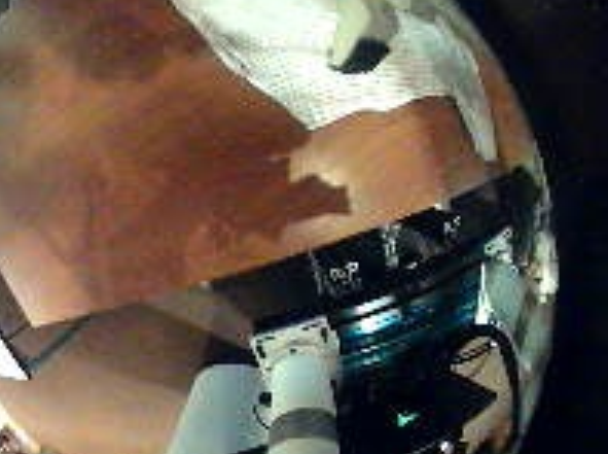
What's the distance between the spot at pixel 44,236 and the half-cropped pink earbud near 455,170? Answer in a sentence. The camera can't see the half-cropped pink earbud from here.
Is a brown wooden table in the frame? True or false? true
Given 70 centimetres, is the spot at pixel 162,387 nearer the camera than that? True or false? false
